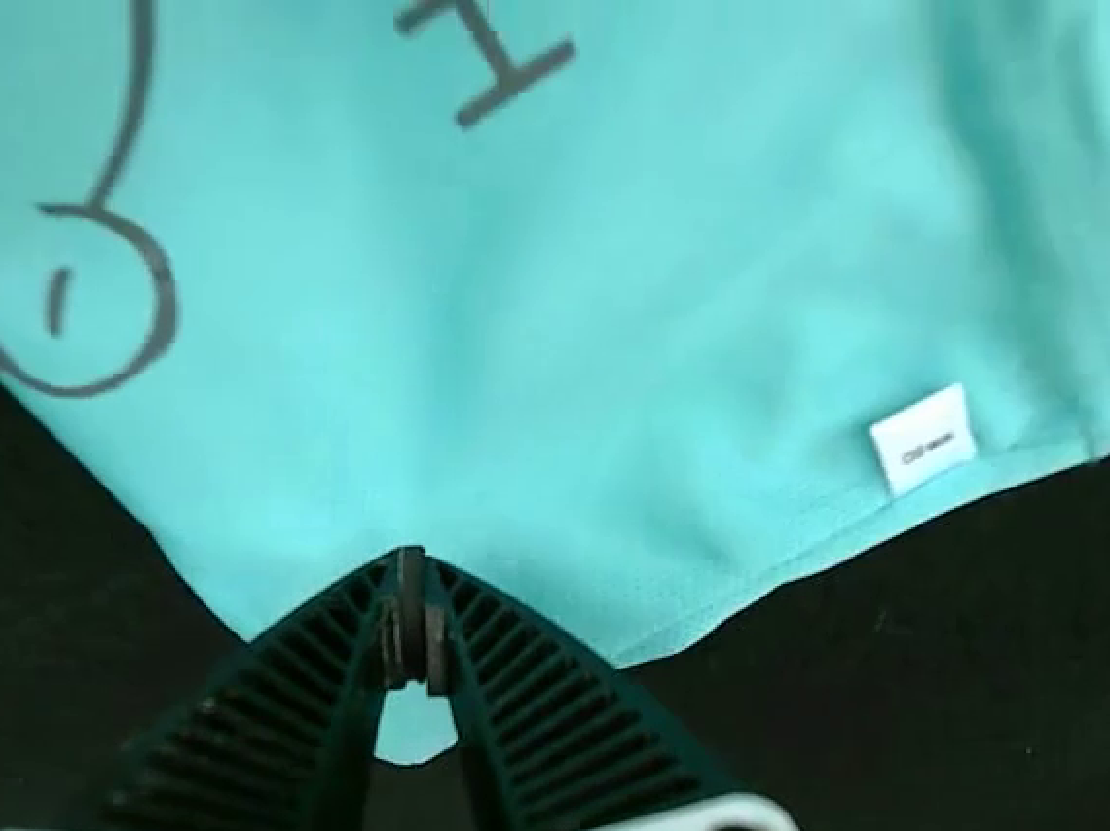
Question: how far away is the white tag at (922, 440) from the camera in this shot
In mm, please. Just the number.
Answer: 154

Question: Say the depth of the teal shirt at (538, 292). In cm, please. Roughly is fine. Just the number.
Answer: 14

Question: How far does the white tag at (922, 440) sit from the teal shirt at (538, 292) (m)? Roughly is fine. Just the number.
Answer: 0.07

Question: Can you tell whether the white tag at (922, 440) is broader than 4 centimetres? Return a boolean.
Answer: false

